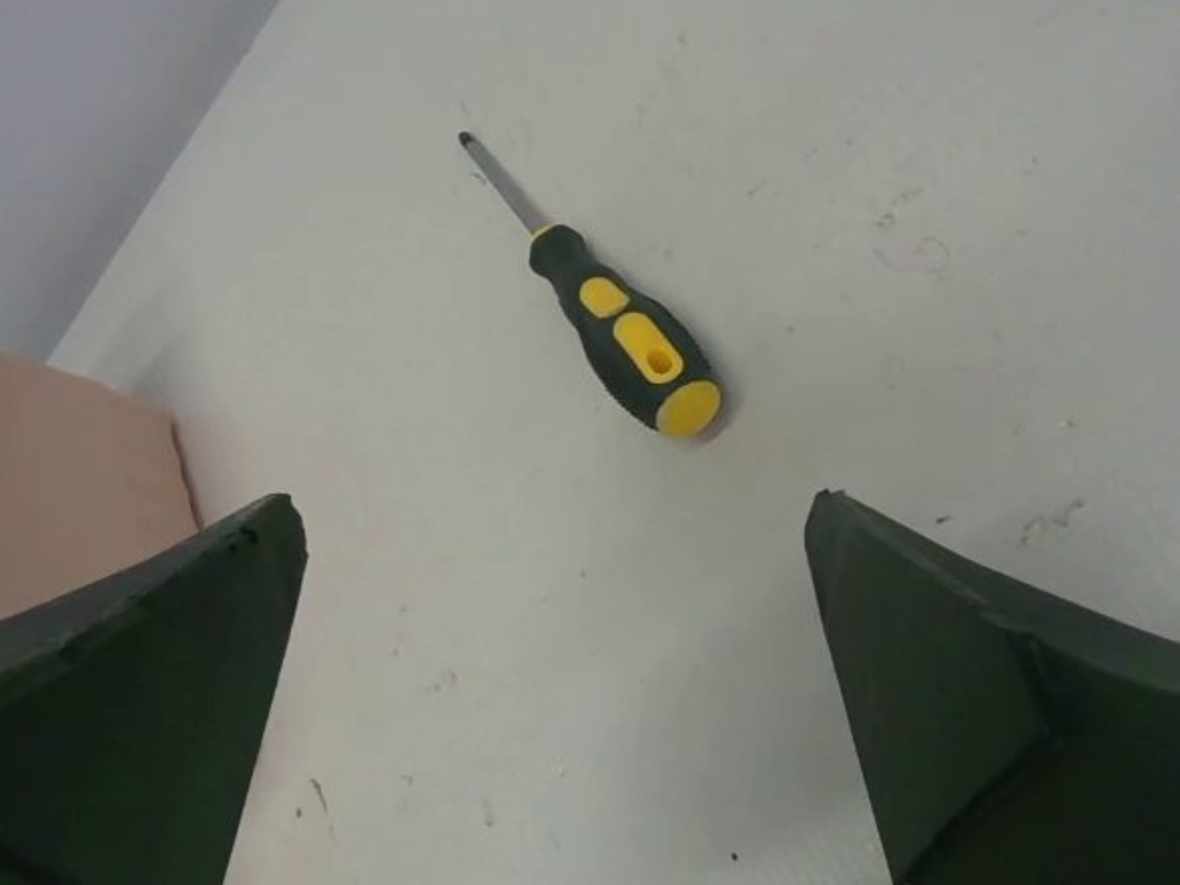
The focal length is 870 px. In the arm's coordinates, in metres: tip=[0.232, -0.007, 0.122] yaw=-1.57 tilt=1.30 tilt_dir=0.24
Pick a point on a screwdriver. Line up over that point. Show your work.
Screwdriver: at (617, 334)
Going straight down, the gripper lands at: (831, 578)
Error right in the picture ≈ -0.048 m
Error up in the picture ≈ 0.074 m
Picture right, in the arm's axes = (cos(yaw), sin(yaw)) = (cos(-1.57), sin(-1.57)) = (0.001, -1.000)
Picture up, in the arm's axes = (-sin(yaw), cos(yaw)) = (1.000, 0.001)
Move = error right * picture right + error up * picture up = -0.048 * (0.001, -1.000) + 0.074 * (1.000, 0.001) = (0.074, 0.048) m
Goal = tip + move = (0.232, -0.007) + (0.074, 0.048) = (0.306, 0.041) m
Distance to move = sqrt(0.074^2 + 0.048^2) = 0.088 m
Lined up to begin with (within 0.02 m)? 0.088 >= 0.02, so no
